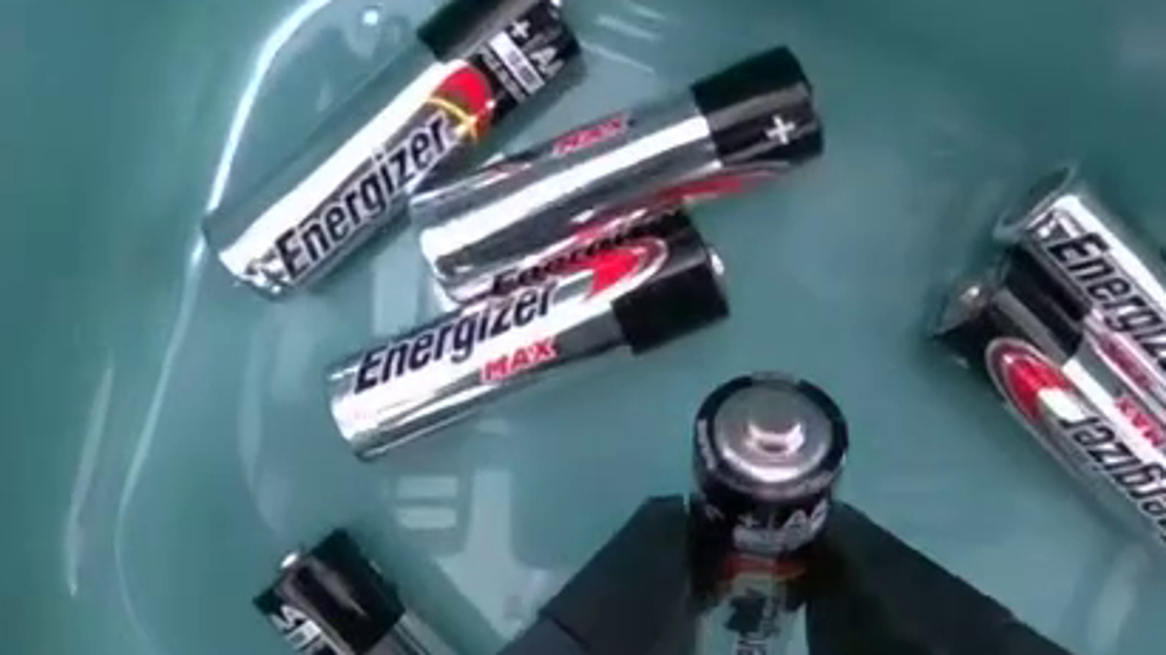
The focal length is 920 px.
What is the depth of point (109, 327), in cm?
12.0
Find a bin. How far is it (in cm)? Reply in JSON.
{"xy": [66, 41], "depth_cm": 10.3}
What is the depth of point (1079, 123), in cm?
11.6
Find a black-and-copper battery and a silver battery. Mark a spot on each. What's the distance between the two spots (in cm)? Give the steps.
Black-and-copper battery: at (381, 653), depth ≈ 12.4 cm
Silver battery: at (639, 293), depth ≈ 11.5 cm
Gap in the image plane ≈ 5.9 cm
Depth gap = 12.4 − 11.5 = 0.9 cm
Straight-line distance = √(gap in the image plane² + depth gap²) = √(5.9² + 0.9²) = 6.0 cm
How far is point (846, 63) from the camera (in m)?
0.118
